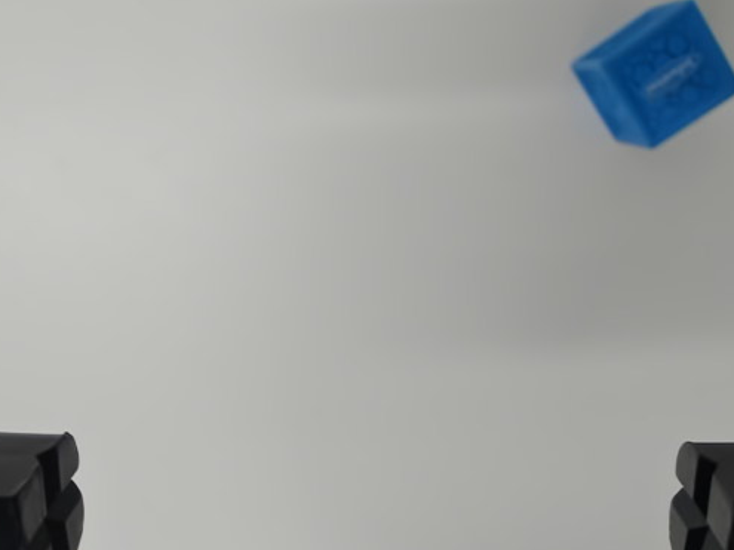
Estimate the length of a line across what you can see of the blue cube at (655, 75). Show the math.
Actual size ≈ 7.1 cm
Edges: (597, 113), (716, 37)
Size in pixels = √((716 − 597)² + (113 − 37)²) = 141 px
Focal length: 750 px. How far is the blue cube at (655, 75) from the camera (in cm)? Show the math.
Depth = focal length × actual size / size in pixels = 750 × 7.1 / 141 = 37.8 cm
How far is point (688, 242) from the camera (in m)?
0.46
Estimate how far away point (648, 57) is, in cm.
38.1
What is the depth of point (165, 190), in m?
0.43
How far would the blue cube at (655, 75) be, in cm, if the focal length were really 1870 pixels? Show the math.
Depth = focal length × actual size / size in pixels = 1870 × 7.1 / 141 = 94.2 cm
